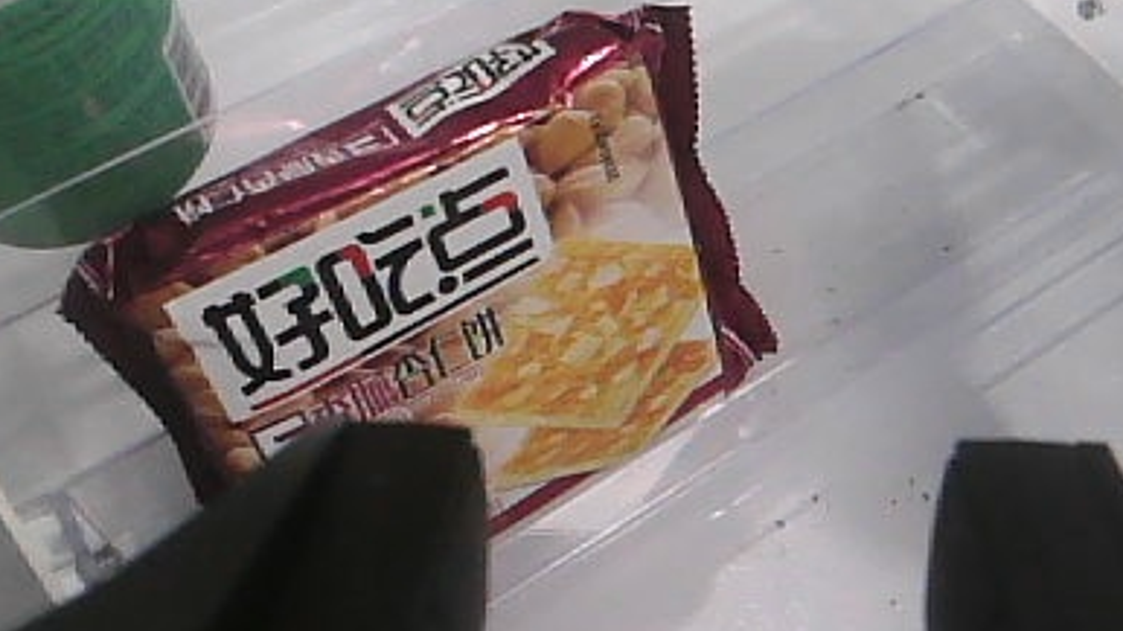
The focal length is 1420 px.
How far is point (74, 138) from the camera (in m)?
0.300
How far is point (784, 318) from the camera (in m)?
0.433
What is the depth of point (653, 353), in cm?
37.3
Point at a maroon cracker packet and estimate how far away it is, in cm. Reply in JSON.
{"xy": [498, 257], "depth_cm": 32.8}
